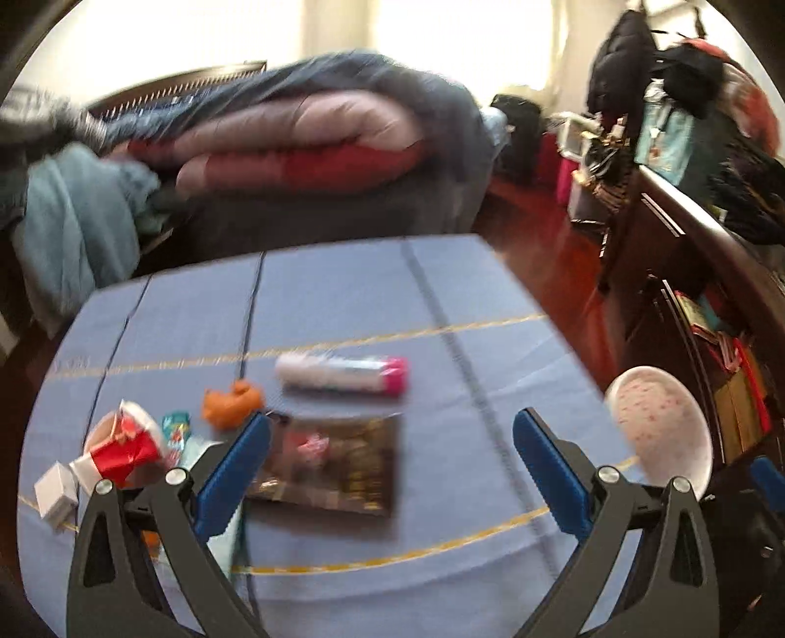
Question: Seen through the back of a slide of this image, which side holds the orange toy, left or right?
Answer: Right

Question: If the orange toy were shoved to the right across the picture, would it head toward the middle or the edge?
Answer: The middle

